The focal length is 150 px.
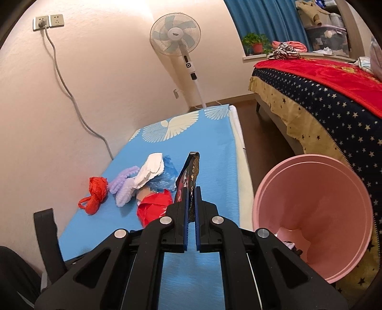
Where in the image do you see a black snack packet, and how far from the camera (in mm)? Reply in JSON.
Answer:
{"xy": [189, 176], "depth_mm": 133}

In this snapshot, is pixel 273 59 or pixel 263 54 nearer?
pixel 273 59

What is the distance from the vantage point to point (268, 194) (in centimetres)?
23.7

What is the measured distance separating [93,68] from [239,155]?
661mm

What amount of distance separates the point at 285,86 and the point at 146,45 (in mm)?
1072

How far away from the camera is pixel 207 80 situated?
1423 millimetres

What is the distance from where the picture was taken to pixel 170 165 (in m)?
0.317

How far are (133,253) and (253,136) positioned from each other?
106.8 cm

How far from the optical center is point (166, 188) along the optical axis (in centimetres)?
28.2

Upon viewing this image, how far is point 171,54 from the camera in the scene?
3.602ft

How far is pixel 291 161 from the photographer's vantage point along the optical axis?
9.68 inches

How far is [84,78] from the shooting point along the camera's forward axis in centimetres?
40.0

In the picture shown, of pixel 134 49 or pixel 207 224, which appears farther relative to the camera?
pixel 134 49

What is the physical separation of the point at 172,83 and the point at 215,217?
1.451 metres

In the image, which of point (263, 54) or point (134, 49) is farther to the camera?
point (263, 54)

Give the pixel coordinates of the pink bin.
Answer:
(315, 214)

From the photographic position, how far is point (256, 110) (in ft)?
3.941

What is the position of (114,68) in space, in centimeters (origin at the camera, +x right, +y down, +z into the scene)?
(-38.6, -44.6, 57.2)

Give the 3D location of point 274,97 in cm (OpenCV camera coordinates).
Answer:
(40.9, -28.8, 58.8)
